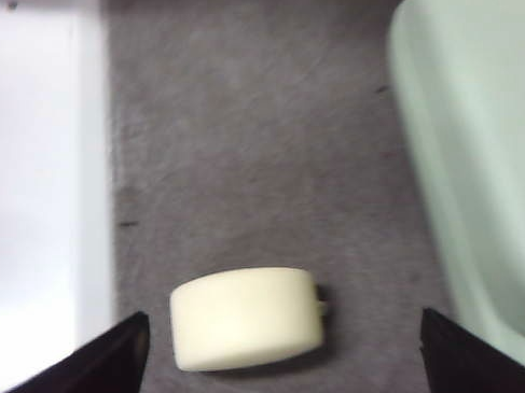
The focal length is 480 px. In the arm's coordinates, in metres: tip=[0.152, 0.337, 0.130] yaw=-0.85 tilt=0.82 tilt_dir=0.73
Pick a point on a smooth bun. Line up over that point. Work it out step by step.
Smooth bun: pixel (246, 319)
Going straight down, the gripper lands at: (285, 377)
Gap right in the image ≈ -0.016 m
Gap up in the image ≈ 0.017 m
Image right, in the arm's axes = (cos(yaw), sin(yaw)) = (cos(-0.85), sin(-0.85)) = (0.660, -0.751)
Image up, in the arm's axes = (-sin(yaw), cos(yaw)) = (0.751, 0.660)
Move = gap right × image right + gap up × image up = -0.016 × (0.660, -0.751) + 0.017 × (0.751, 0.660) = (0.002, 0.023) m
Goal = tip + move = (0.152, 0.337) + (0.002, 0.023) = (0.154, 0.360) m
Distance to move = √(0.002² + 0.023²) = 0.023 m
Lined up to begin with (within 0.02 m)? 0.023 ≥ 0.02, so no
